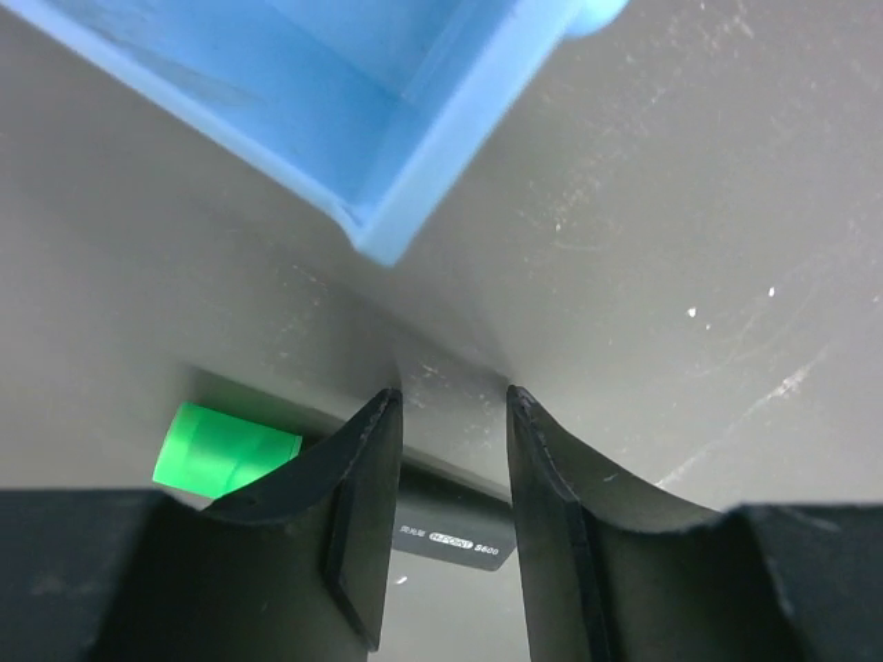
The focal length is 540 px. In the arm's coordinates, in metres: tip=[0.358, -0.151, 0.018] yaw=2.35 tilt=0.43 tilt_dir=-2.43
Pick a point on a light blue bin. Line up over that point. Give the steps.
Light blue bin: pixel (363, 102)
Going straight down, the gripper lands at: (451, 395)
Offset right in the image ≈ -0.017 m
Offset up in the image ≈ 0.078 m
Image right, in the arm's axes = (cos(yaw), sin(yaw)) = (cos(2.35), sin(2.35)) = (-0.703, 0.711)
Image up, in the arm's axes = (-sin(yaw), cos(yaw)) = (-0.711, -0.703)
Move = offset right · image right + offset up · image up = -0.017 · (-0.703, 0.711) + 0.078 · (-0.711, -0.703) = (-0.044, -0.067) m
Target = tip + move = (0.358, -0.151) + (-0.044, -0.067) = (0.314, -0.218) m
Distance to move = √((-0.044)² + (-0.067)²) = 0.080 m
Already lined up (within 0.02 m)? 0.080 ≥ 0.02, so no
